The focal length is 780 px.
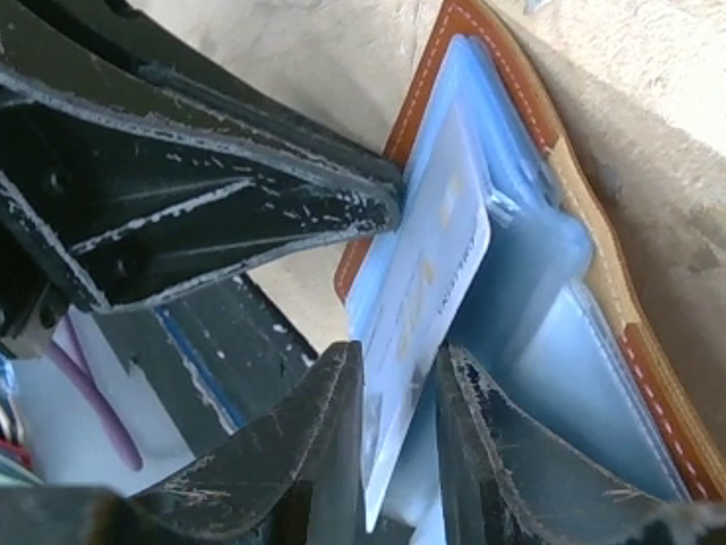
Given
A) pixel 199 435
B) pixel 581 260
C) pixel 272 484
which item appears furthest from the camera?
pixel 199 435

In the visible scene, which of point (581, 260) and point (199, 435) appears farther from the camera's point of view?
point (199, 435)

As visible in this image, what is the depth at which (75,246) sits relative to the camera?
0.620 ft

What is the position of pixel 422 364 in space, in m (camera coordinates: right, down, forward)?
(0.011, 0.018, 0.148)

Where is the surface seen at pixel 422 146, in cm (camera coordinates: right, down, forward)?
(1.4, -3.0, 18.5)

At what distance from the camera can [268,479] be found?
82 mm

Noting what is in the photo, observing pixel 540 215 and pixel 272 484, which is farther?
pixel 540 215

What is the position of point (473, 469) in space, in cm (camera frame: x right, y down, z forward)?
(1.2, 2.2, 8.5)

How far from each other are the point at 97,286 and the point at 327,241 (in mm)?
59

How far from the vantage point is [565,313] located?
12.6 centimetres

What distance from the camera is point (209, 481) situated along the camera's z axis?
8.2 centimetres

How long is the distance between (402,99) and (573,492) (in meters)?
0.143

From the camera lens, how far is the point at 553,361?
12.9 centimetres

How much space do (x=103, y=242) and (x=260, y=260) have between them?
0.127 ft

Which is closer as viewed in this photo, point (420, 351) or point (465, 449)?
point (465, 449)

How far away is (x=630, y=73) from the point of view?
0.143 metres

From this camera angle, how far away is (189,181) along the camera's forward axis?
187 mm

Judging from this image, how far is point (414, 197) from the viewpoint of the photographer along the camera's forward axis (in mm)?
183

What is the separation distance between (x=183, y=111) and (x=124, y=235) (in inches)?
1.58

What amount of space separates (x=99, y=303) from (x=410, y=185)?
8.5 cm

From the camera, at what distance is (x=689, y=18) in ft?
0.431

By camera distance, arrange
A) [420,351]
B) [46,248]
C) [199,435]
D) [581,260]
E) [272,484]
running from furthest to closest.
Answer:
[199,435] > [46,248] > [420,351] > [581,260] > [272,484]
